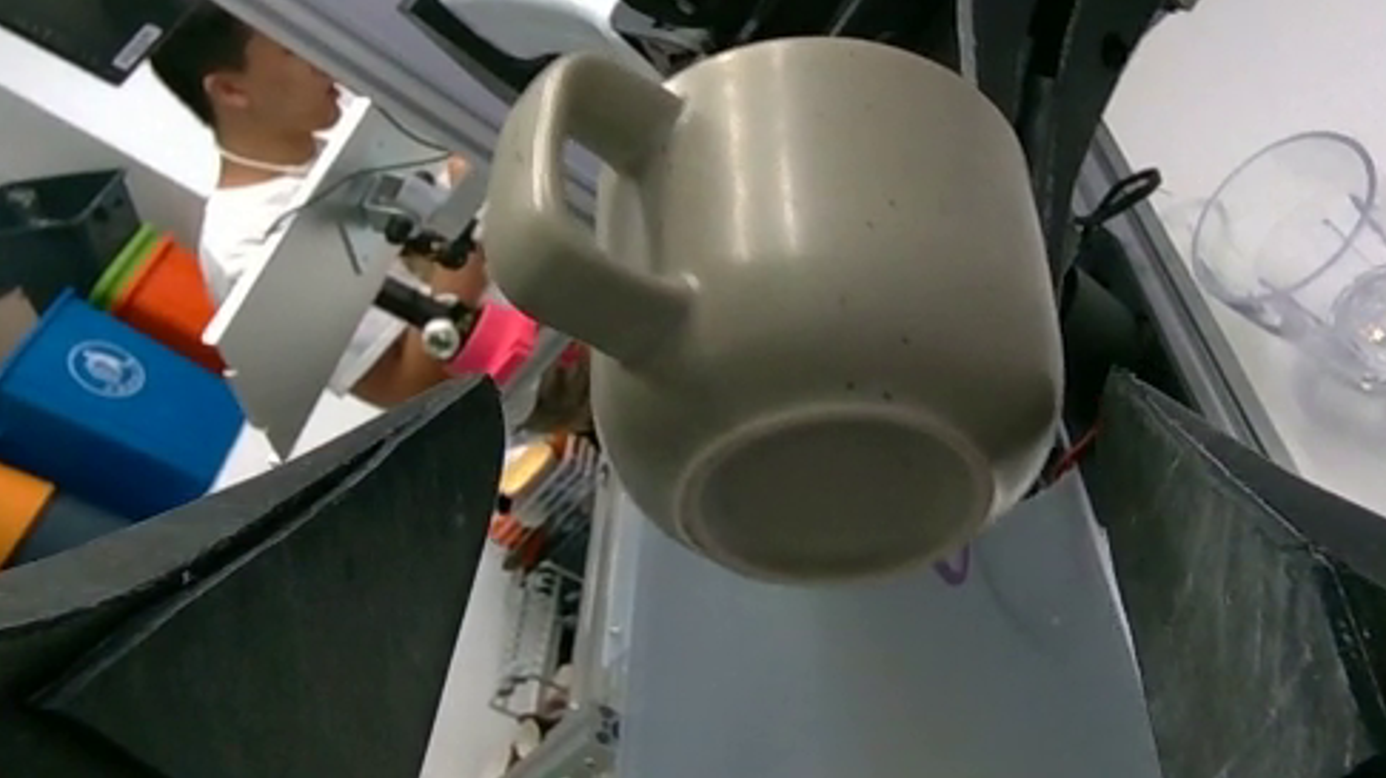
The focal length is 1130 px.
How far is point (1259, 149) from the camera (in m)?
0.63
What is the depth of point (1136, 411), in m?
0.13
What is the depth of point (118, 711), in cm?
7.1
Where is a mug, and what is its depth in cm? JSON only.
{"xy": [808, 292], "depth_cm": 12.6}
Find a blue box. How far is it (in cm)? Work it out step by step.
Pixel: (92, 408)
Edges: (66, 491), (150, 339)
Size in pixels = √((150 − 66)² + (491 − 339)²) = 174 px
True size ≈ 39.6 cm
Distance from the camera = focal length × true size / size in pixels = 1130 × 39.6 / 174 = 257.2 cm
